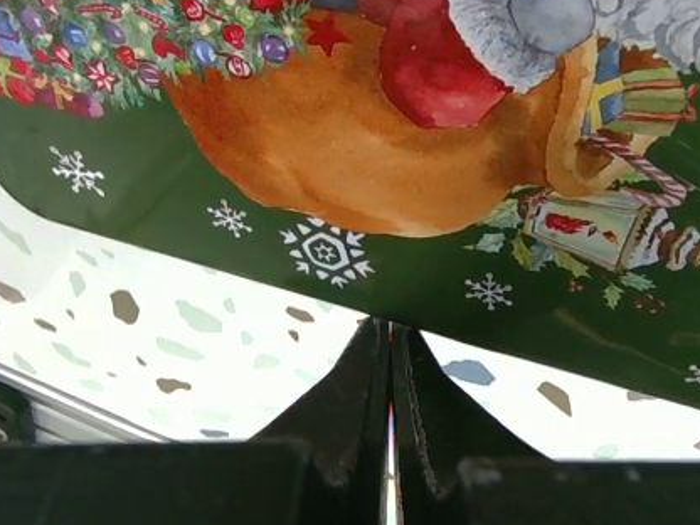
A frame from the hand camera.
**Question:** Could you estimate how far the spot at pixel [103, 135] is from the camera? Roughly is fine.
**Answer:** 5 in

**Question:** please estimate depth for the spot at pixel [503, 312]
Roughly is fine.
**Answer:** 5 in

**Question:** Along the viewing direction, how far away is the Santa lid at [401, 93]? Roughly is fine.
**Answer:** 4 in

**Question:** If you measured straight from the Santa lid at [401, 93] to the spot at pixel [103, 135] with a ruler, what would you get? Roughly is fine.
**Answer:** 2 in

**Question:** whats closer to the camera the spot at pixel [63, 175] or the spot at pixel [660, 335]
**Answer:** the spot at pixel [660, 335]

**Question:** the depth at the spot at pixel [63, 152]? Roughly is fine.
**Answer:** 5 in

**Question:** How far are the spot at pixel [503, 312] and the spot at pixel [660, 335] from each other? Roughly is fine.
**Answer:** 1 in

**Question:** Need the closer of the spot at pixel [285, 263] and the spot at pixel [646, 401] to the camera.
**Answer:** the spot at pixel [285, 263]

